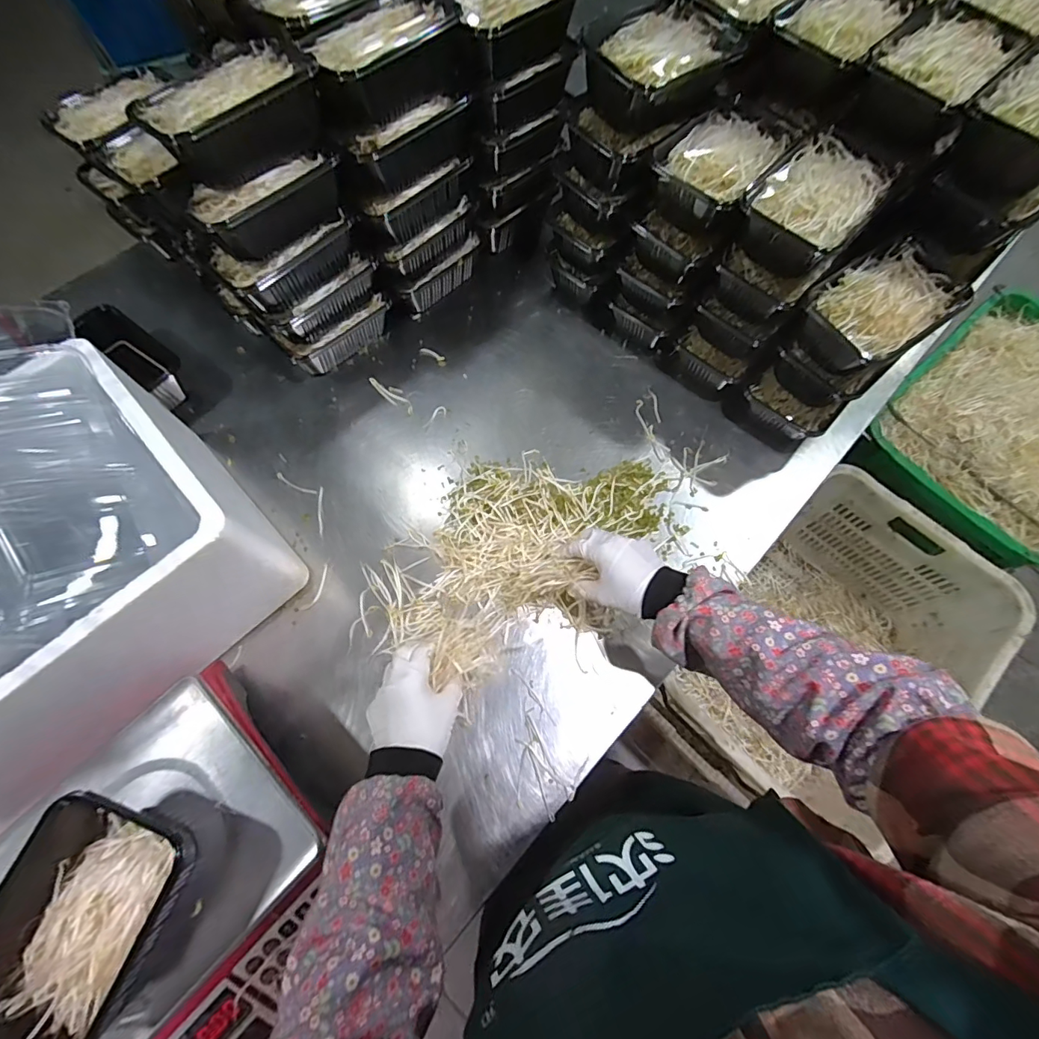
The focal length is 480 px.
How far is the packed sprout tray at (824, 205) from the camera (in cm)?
55.8
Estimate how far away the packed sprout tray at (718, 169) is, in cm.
58.8
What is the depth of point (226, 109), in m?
0.49
